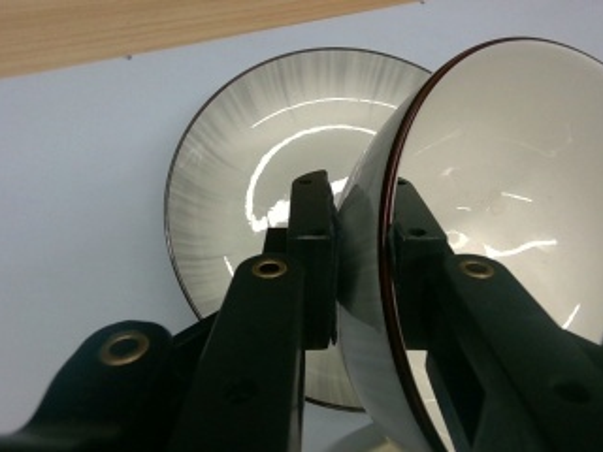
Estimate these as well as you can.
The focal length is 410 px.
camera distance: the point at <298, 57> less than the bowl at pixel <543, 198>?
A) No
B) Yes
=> A)
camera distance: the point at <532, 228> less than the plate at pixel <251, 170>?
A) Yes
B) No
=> A)
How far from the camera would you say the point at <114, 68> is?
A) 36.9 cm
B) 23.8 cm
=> B)
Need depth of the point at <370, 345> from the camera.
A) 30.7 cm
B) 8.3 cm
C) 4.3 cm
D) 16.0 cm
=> B)
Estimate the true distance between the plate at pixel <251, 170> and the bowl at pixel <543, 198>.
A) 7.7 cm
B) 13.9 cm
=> B)
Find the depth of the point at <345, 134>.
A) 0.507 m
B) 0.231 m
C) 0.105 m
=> B)
